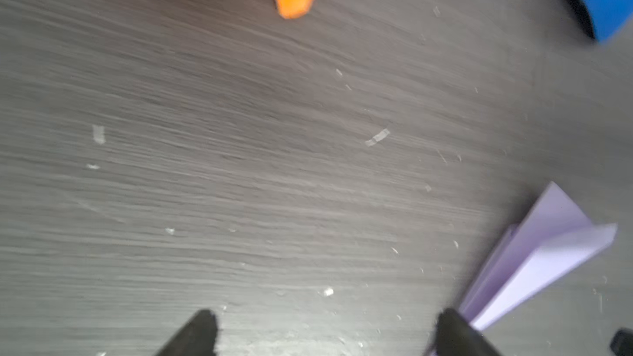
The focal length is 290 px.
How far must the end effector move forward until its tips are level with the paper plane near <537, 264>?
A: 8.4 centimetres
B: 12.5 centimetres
B

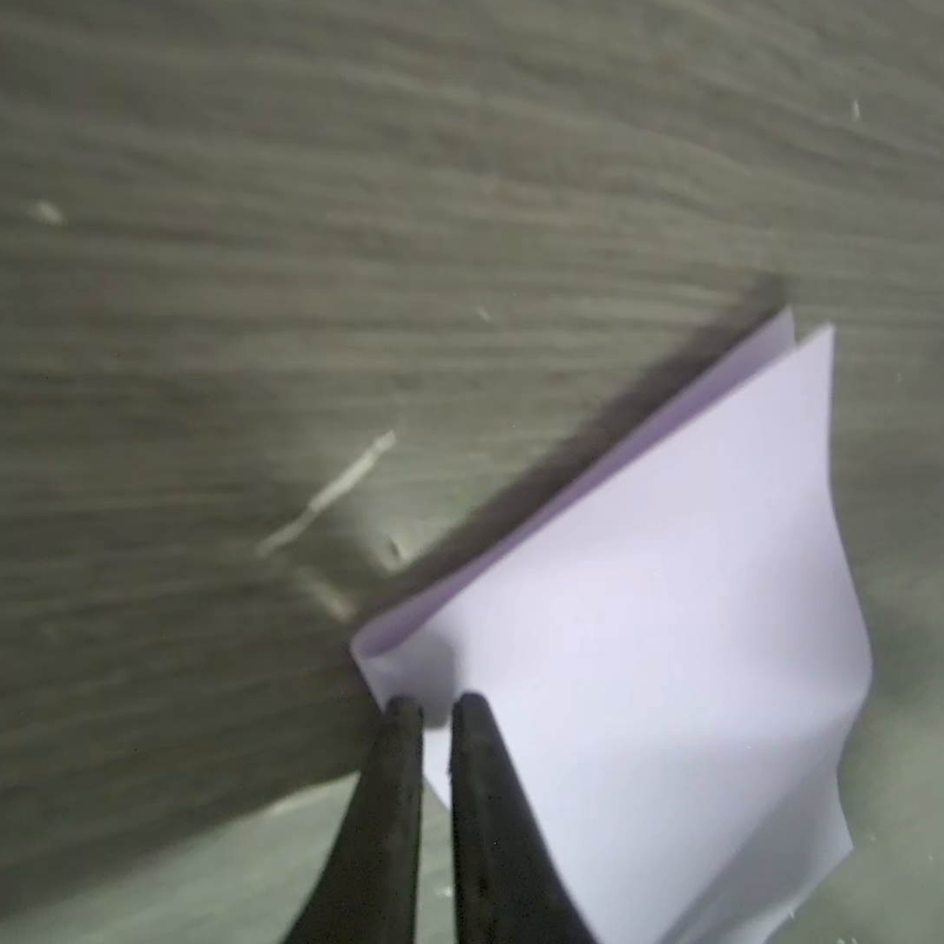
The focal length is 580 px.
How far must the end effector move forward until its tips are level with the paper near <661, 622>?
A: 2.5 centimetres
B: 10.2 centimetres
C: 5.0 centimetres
A

